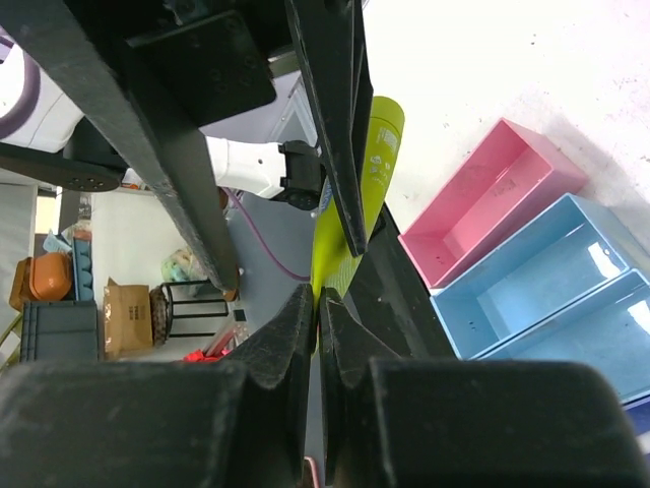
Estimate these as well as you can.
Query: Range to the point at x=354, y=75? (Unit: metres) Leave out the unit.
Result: 0.137
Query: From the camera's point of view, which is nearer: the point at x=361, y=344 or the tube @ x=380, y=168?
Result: point at x=361, y=344
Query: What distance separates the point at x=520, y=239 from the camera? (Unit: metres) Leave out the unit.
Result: 0.361
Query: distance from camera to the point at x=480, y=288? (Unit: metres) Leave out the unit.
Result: 0.435
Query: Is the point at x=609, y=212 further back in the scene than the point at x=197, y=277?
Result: nope
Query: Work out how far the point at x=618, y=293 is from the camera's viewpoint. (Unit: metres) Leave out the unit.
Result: 0.323
